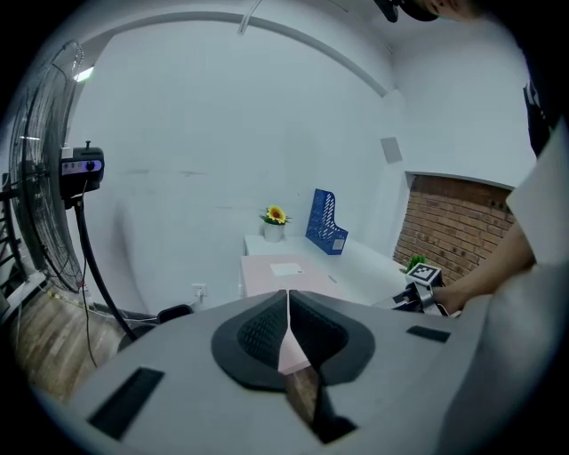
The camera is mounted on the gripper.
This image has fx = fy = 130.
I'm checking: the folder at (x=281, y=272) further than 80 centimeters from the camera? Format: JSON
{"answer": false}

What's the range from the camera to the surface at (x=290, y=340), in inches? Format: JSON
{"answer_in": 6.9}

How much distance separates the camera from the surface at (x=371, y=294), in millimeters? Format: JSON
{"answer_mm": 374}

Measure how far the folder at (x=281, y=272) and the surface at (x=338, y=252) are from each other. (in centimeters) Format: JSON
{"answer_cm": 40.1}

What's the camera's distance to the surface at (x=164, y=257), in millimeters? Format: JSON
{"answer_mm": 584}

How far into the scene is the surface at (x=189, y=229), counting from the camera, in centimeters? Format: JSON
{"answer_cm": 60.3}

